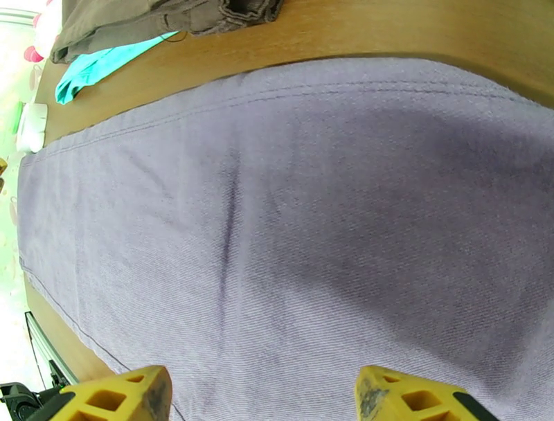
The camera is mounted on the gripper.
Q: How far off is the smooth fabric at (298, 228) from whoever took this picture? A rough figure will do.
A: 131 millimetres
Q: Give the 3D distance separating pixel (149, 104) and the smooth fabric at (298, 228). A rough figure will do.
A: 144 millimetres
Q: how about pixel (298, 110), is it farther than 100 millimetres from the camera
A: Yes
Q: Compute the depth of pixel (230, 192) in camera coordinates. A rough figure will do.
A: 148 millimetres
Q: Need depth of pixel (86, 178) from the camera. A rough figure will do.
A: 233 millimetres
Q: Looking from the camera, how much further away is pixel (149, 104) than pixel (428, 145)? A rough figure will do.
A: 80 millimetres
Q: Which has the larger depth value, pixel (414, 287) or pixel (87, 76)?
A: Pixel (87, 76)
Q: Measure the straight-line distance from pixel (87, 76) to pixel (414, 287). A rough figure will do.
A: 328 millimetres
